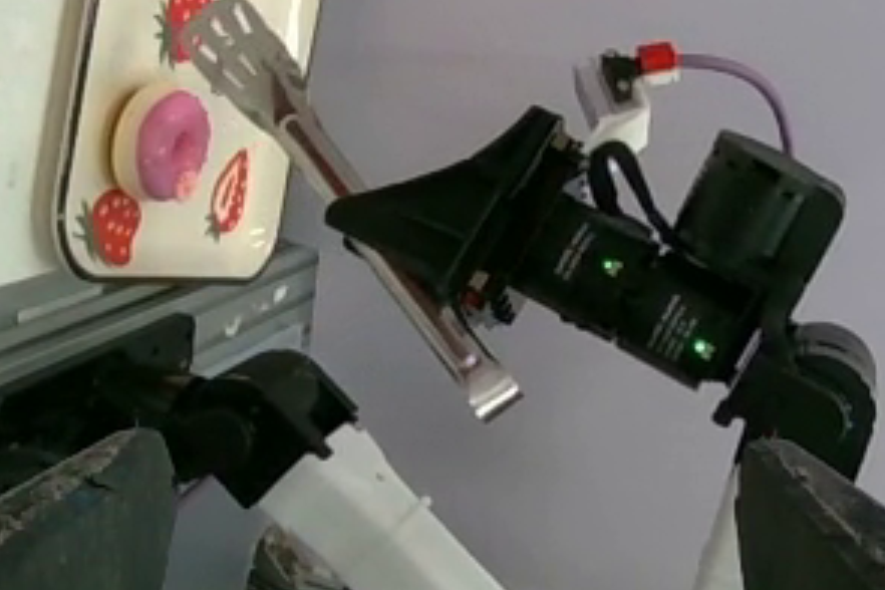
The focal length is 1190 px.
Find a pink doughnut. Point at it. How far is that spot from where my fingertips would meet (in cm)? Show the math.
Where the fingertips would meet: at (450, 461), depth ≈ 14.9 cm
Pink doughnut: at (164, 133), depth ≈ 66.4 cm
Ahead = object depth − fingertip depth = 66.4 − 14.9 = 51.5 cm
Right of the fingertips ≈ -18.0 cm
Down from the fingertips ≈ -12.6 cm
Straight-line distance = √(ahead² + right² + down²) = √(51.5² + (-18.0)² + (-12.6)²) = 56.0 cm
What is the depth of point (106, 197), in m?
0.675
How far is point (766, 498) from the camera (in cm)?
13.4
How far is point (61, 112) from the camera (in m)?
0.621
